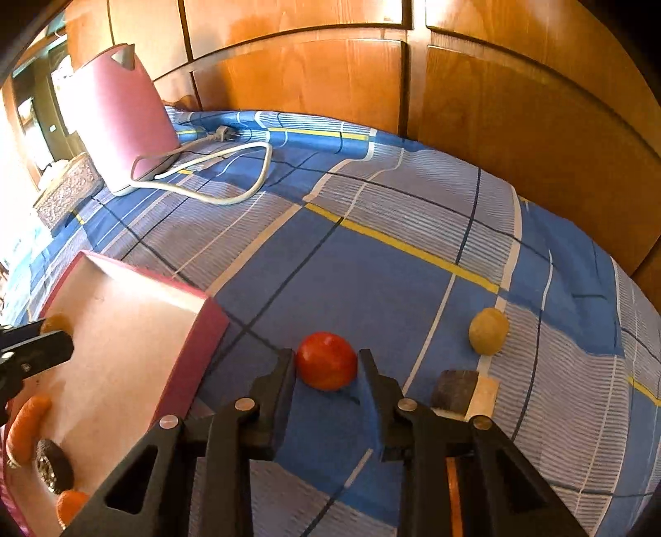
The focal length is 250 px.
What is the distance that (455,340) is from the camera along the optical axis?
136mm

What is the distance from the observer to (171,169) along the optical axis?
11.10 inches

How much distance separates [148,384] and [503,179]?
370 millimetres

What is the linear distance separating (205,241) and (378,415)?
0.181 metres

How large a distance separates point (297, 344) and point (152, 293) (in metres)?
0.111

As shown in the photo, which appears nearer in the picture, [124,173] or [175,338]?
[175,338]

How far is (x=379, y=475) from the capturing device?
0.320 ft

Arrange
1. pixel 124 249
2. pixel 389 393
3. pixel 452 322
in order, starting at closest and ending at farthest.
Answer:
pixel 389 393, pixel 452 322, pixel 124 249

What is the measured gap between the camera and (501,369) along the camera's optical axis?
120mm

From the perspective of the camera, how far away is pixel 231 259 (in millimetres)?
175

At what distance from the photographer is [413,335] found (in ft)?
0.460

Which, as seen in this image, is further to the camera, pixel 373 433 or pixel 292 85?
pixel 292 85

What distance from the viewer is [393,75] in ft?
0.647

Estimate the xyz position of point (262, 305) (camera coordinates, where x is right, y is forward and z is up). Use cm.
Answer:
(-3.9, 15.5, -1.1)

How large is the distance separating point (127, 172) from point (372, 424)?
0.411m

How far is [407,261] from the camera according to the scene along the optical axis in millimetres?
169

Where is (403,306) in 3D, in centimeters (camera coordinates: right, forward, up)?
(4.8, 15.1, -1.1)
